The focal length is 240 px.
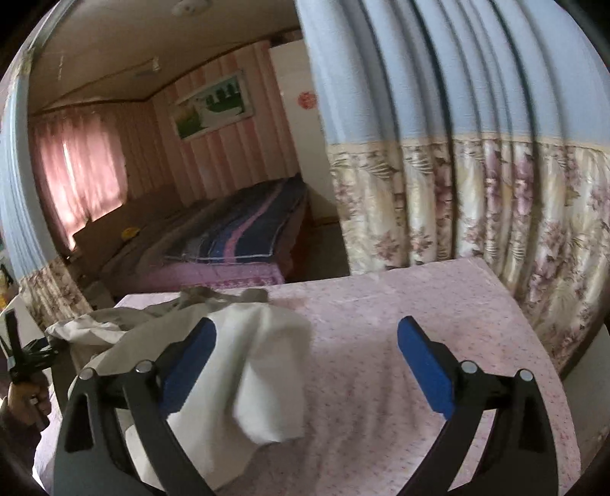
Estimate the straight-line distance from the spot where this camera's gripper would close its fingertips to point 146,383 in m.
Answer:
0.092

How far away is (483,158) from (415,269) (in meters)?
0.242

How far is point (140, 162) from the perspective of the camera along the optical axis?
270.2 cm

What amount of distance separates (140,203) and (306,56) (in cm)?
283.3

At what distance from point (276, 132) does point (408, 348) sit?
315.9cm

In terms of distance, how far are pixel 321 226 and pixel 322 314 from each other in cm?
233.0

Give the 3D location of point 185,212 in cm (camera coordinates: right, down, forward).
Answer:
(-161.0, -51.9, 284.1)

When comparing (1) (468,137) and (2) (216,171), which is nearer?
(1) (468,137)

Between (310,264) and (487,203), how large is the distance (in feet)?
5.573

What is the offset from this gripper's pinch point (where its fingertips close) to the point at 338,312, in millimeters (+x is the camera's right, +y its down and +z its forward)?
(50, 59, 225)

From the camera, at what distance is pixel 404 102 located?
28.7 cm

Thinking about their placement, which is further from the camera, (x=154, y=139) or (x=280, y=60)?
(x=154, y=139)

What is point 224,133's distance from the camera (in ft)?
9.370

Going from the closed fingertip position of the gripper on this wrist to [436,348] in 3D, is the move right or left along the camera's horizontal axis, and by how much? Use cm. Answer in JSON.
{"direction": "right", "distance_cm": 5.0}

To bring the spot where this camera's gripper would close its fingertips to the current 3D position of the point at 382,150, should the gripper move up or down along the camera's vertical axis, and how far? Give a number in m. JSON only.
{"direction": "up", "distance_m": 0.193}

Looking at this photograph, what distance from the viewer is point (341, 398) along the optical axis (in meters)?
0.225

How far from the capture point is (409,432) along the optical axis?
0.534 feet

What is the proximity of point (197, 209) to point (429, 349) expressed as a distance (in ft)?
10.314

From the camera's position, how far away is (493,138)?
0.269m

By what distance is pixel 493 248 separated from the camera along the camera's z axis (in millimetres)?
356

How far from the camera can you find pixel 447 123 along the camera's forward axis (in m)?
0.310

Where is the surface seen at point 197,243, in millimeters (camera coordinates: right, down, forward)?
(-752, -51, 1516)

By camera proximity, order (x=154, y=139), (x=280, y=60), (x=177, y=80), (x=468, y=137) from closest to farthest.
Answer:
(x=468, y=137)
(x=280, y=60)
(x=177, y=80)
(x=154, y=139)

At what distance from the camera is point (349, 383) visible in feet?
0.791

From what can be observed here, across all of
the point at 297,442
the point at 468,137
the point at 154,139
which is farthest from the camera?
the point at 154,139

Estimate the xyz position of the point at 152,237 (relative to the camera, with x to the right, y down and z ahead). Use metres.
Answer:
(-1.685, -0.148, 2.193)

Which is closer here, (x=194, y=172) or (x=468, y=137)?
(x=468, y=137)
